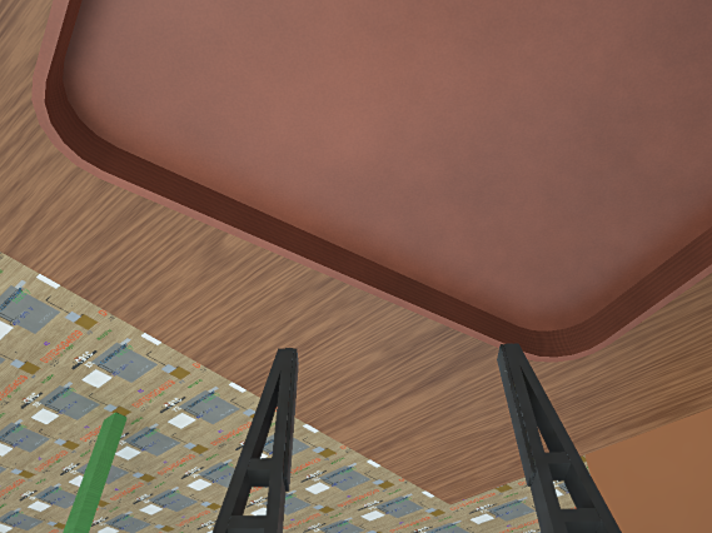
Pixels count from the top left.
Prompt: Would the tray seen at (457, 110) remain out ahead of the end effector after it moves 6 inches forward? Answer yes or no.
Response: No

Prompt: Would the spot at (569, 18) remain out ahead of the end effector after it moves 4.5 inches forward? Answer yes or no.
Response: No

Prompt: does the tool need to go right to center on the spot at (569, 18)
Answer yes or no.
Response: Yes

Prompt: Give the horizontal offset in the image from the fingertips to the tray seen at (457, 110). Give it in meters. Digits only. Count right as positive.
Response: +0.024

